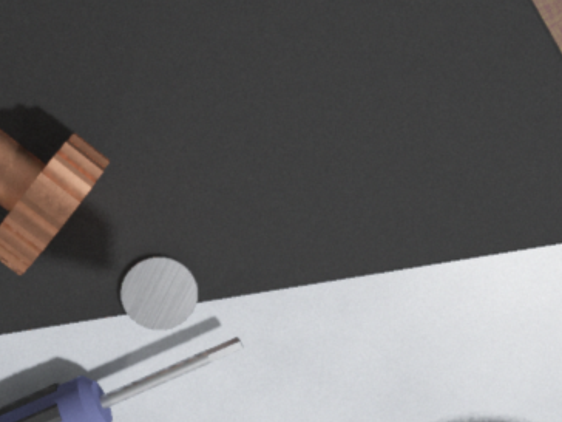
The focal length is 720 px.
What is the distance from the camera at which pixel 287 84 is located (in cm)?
20.4

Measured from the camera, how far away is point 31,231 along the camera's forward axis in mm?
164

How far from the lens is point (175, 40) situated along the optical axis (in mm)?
197

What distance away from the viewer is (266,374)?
0.22 meters

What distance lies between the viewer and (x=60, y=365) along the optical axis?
0.21 meters

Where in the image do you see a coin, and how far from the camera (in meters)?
[159,292], 0.209 meters

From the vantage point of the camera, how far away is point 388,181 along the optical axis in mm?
215
